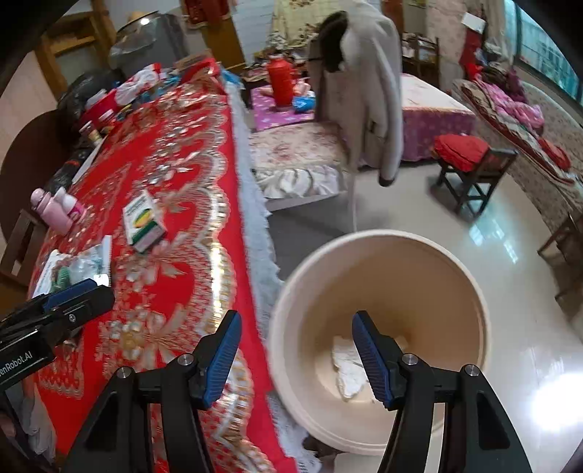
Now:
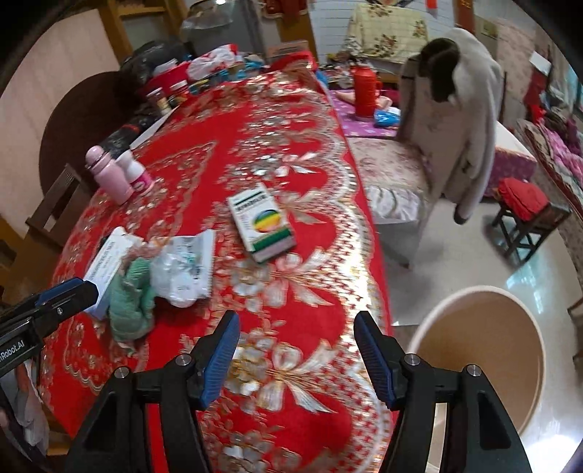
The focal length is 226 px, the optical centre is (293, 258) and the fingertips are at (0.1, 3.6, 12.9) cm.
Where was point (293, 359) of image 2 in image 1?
[159, 323]
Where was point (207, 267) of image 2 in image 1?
[107, 264]
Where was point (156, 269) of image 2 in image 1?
[73, 273]
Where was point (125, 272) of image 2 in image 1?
[56, 279]
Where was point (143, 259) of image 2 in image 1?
[65, 267]
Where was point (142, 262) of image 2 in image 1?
[65, 269]
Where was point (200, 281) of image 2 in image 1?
[103, 276]
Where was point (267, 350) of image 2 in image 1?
[145, 320]
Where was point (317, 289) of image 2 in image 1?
[177, 263]
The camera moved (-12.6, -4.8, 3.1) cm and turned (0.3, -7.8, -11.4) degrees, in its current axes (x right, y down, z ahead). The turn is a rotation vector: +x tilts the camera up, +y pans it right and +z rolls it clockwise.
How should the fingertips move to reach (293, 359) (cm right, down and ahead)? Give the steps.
Same point in image 1: (159, 323)
Lens distortion: too large to triangulate
Depth by eye ≈ 19.2 cm
Right of the camera ≈ 0.0 cm
Down from the camera ≈ 9.2 cm
Offset = (right, down, depth) - fingertips = (0.0, 9.2, 19.2) - (0.1, 3.6, 12.9) = (-0.1, 5.6, 6.3) cm
Between the fingers? no
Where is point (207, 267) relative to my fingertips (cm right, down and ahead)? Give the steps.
Same point in image 1: (107, 264)
Lens distortion: too large to triangulate
Depth by eye ≈ 22.9 cm
Right of the camera ≈ -9.2 cm
Down from the camera ≈ 1.0 cm
Offset = (right, down, depth) - fingertips = (-9.2, 1.0, 22.9) - (0.1, 3.6, 12.9) = (-9.3, -2.6, 10.0) cm
Between the fingers? no
